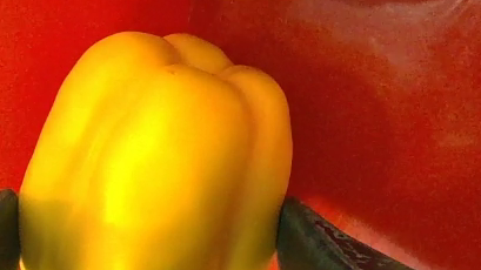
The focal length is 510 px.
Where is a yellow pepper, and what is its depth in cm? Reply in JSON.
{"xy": [157, 198], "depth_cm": 11.1}
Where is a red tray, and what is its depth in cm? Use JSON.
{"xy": [452, 153], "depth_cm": 12.7}
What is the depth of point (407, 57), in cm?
12.9
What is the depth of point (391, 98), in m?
0.134
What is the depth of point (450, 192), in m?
0.130
